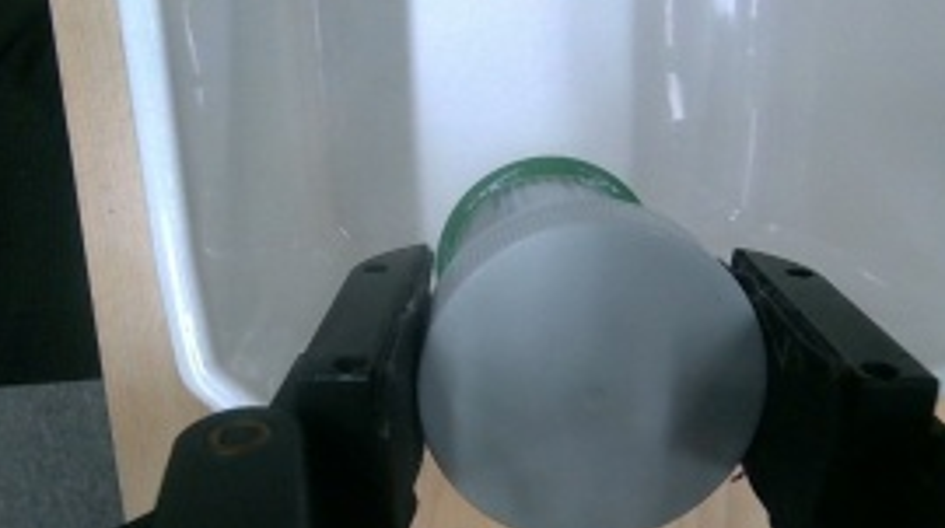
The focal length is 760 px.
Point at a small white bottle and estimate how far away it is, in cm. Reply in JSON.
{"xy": [593, 354], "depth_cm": 8.5}
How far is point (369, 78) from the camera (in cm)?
25.8
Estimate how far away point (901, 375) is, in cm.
7.3
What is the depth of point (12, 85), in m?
0.283
